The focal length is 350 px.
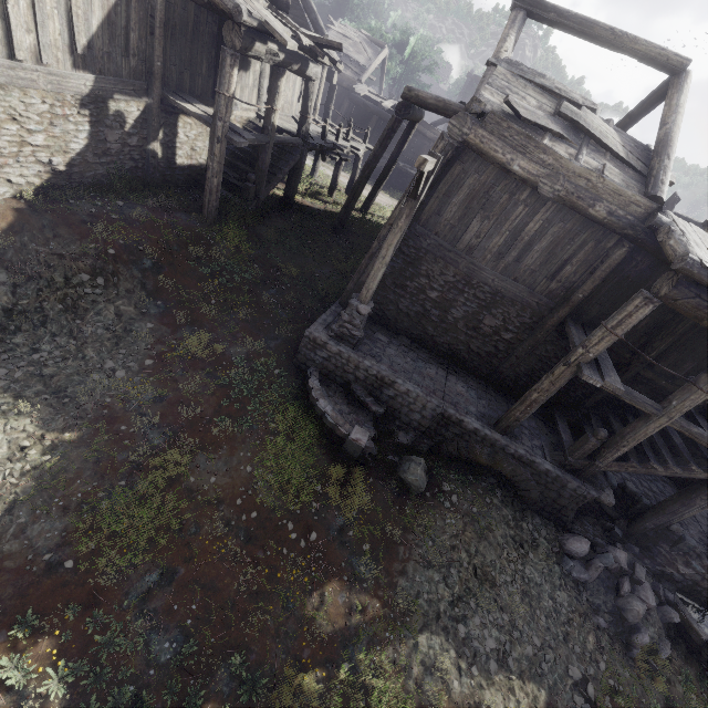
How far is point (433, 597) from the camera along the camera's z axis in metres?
7.23

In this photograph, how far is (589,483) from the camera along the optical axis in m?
9.15

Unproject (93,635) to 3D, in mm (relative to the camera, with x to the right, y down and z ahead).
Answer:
(-3777, 4082, 5133)

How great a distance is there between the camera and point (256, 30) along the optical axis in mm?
9000

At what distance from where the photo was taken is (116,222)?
8.91m

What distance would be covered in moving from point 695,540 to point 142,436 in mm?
13621

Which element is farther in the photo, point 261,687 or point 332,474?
point 332,474

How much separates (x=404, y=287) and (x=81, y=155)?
886 centimetres

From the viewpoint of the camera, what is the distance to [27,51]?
6.85m

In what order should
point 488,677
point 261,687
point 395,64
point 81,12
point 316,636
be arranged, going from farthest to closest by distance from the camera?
point 395,64 → point 81,12 → point 488,677 → point 316,636 → point 261,687

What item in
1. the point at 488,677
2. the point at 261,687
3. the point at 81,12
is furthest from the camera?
the point at 81,12

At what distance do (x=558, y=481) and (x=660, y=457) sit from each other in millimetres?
2522

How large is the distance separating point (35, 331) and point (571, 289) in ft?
41.6

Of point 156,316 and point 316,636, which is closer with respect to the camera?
point 316,636

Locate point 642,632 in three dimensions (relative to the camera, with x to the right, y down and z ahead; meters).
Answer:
(6.54, 6.31, 8.03)

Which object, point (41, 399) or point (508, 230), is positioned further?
point (508, 230)

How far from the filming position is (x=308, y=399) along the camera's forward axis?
8984 mm

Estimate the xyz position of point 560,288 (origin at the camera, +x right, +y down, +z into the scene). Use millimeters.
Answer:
(5432, -1733, 9320)

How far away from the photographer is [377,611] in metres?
6.72

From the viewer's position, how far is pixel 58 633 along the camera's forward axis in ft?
16.2

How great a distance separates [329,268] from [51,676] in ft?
38.8

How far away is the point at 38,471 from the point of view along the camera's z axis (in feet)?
20.1

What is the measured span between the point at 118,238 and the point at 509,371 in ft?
36.9
